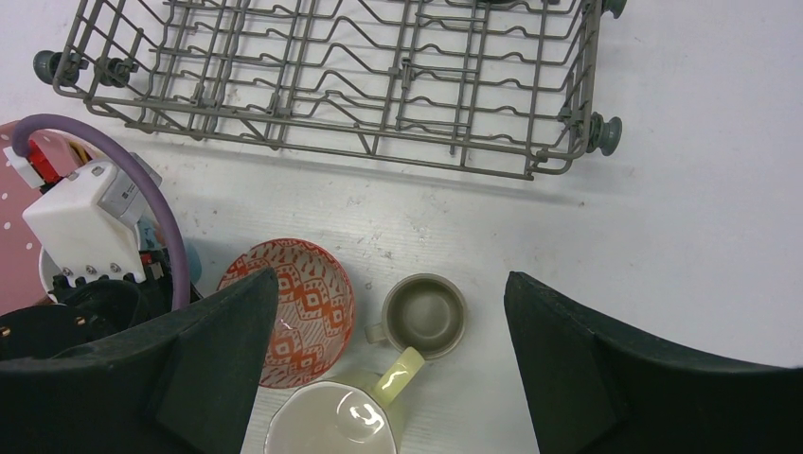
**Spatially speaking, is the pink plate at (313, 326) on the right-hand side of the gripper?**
no

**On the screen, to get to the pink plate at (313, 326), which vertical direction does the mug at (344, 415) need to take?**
up

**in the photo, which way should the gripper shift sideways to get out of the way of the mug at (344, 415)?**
right

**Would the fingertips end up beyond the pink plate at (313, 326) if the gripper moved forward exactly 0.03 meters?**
no

